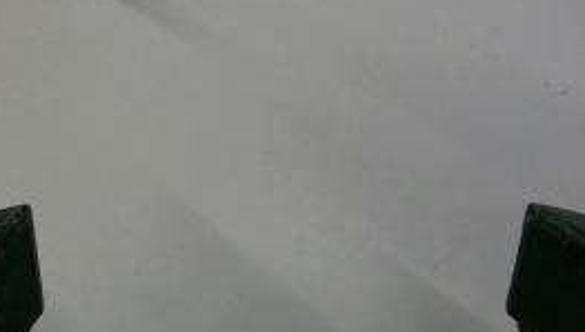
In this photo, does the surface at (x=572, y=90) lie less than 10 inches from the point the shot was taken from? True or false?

true

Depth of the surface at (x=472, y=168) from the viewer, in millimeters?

That's 146 millimeters.

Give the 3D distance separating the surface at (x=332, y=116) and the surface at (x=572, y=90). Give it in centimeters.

My estimate is 7.3 centimeters.

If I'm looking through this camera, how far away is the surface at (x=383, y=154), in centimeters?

14.9 centimeters or so.

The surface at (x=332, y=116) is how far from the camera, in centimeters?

15.7 centimeters from the camera.

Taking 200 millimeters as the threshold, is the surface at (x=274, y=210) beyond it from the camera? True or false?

false

